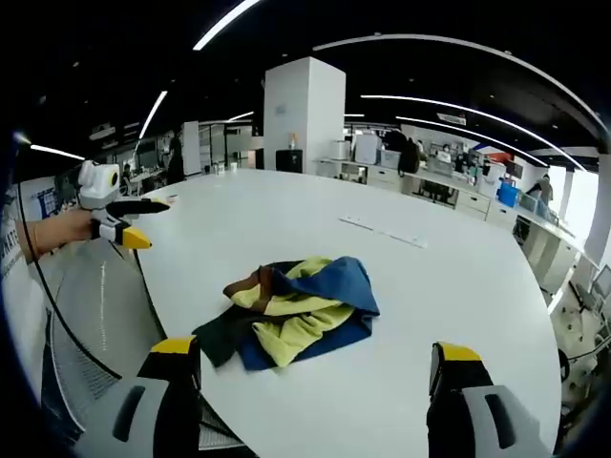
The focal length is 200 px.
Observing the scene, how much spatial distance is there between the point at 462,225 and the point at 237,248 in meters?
0.86

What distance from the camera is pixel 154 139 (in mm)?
3973

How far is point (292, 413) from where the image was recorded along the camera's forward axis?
16.6 cm

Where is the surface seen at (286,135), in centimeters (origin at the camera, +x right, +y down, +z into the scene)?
(-39.5, -174.0, 274.3)

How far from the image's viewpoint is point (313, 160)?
2.85m

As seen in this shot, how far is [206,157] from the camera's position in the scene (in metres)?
5.38

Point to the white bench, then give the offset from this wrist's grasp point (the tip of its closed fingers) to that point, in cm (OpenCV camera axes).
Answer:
(449, 286), offset (28.2, 2.8, 23.0)

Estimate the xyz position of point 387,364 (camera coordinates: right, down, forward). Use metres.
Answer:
(0.099, 0.154, 0.223)

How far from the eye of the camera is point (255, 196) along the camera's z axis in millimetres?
892

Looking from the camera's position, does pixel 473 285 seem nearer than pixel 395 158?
Yes

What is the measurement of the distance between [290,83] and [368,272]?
3.22m

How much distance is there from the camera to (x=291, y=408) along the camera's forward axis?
0.561ft

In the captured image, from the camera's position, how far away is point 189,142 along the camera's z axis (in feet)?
15.27

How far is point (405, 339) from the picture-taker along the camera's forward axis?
0.842ft

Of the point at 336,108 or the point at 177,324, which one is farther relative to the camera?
the point at 336,108

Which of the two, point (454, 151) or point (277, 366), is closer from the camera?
point (277, 366)

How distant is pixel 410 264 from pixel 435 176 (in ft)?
8.64

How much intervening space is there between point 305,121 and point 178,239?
2.69 metres
